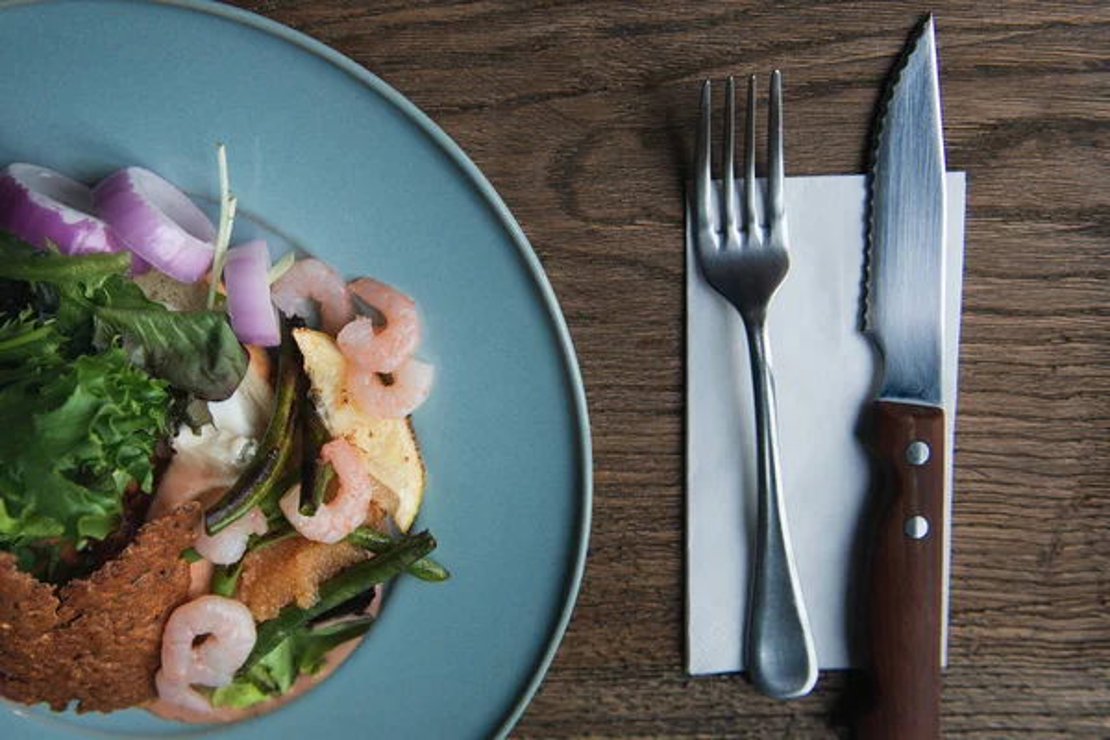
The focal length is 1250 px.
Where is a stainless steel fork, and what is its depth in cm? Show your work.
Position in the image: (750, 293)
Edges: (727, 82), (783, 698)
Size in pixels = √((783 - 727)² + (698 - 82)²) = 619 px
Physical size ≈ 19.4 cm
Depth = focal length × physical size / size in pixels = 1250 × 19.4 / 619 = 39.2 cm
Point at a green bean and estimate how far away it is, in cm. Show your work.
Position in the image: (269, 446)
Edges: (215, 533), (289, 322)
Size in pixels = √((289 - 215)² + (533 - 322)²) = 224 px
Physical size ≈ 6.8 cm
Depth = focal length × physical size / size in pixels = 1250 × 6.8 / 224 = 37.9 cm
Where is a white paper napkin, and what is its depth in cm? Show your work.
Position in the image: (805, 428)
Edges: (742, 668), (846, 176)
Size in pixels = √((846 - 742)² + (668 - 176)²) = 503 px
Physical size ≈ 16.1 cm
Depth = focal length × physical size / size in pixels = 1250 × 16.1 / 503 = 40.0 cm
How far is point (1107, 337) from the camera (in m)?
0.402
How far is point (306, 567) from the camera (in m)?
0.389
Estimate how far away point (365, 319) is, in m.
0.378
